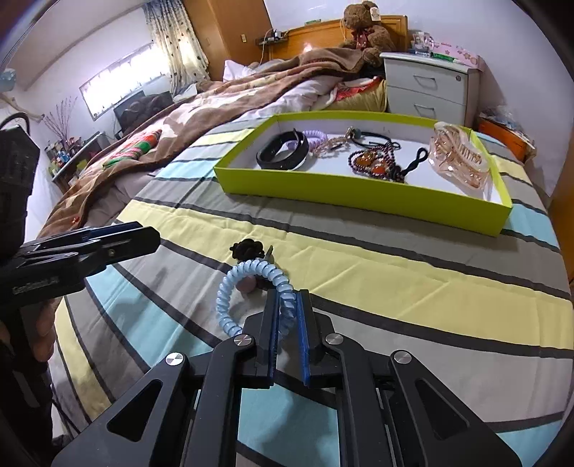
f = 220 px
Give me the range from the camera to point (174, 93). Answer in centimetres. Somewhere near 193.8 centimetres.
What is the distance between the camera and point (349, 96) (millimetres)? The depth is 764 millimetres.
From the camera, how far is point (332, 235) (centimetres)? It's 16.5 centimetres away.
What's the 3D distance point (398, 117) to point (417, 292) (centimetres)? Estimated: 21.9 centimetres.
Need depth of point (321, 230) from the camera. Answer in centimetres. That's 17.1 centimetres.
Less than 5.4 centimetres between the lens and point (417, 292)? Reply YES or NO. NO
